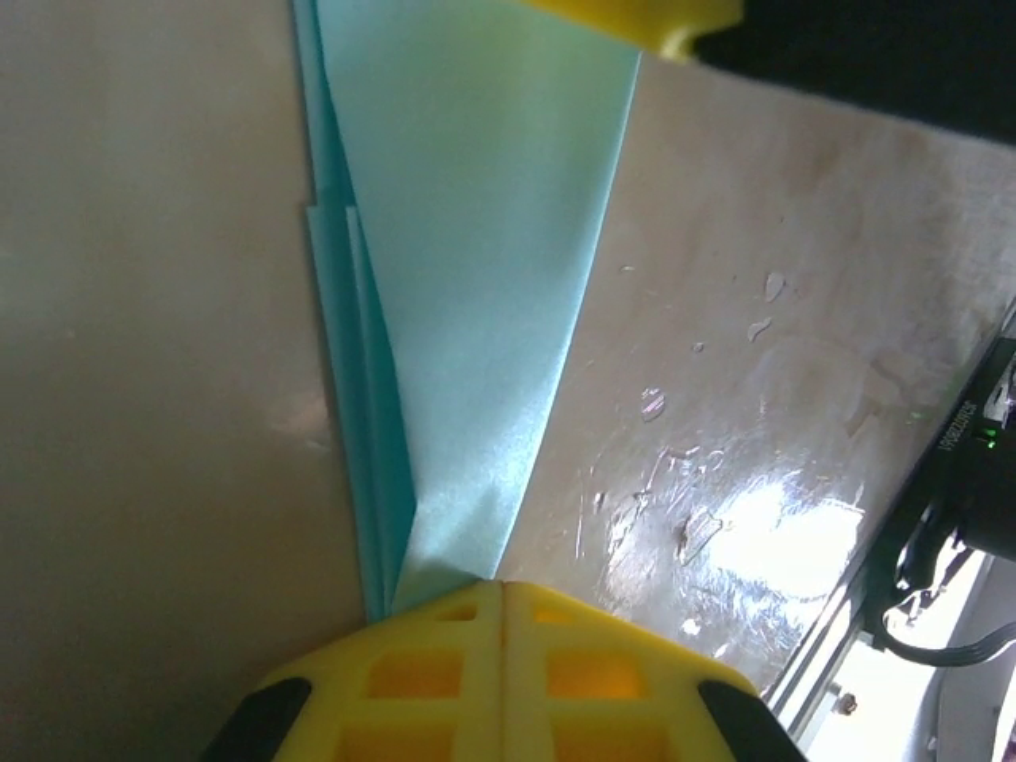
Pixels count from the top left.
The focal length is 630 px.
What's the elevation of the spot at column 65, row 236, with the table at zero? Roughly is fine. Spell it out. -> Zero centimetres
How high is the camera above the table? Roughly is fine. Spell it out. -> Six centimetres
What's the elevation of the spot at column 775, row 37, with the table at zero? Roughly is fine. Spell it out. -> Four centimetres
